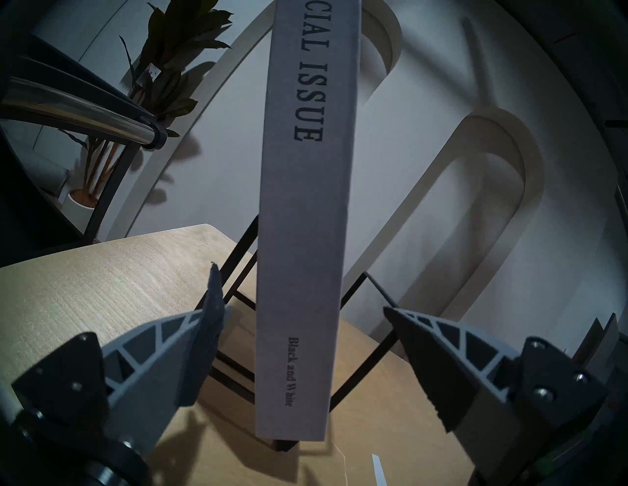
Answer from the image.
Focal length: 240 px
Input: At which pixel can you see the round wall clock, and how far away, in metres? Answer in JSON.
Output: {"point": null, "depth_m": null}
